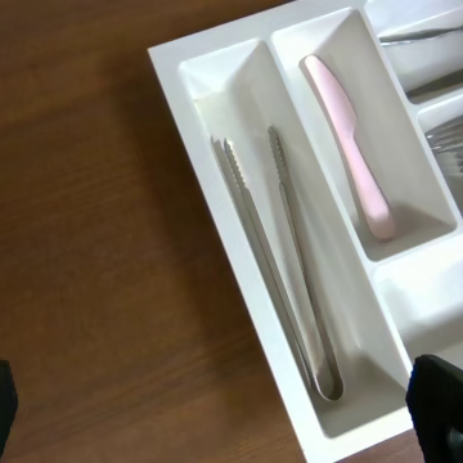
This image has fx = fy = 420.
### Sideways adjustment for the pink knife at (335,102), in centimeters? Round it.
Right 11 cm

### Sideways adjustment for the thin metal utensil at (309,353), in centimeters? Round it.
Right 8 cm

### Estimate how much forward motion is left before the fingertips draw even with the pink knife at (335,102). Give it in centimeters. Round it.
~31 cm

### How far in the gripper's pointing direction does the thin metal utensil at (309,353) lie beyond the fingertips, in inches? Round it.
~8 in

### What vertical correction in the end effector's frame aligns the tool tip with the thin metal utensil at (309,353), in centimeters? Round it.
Down 17 cm

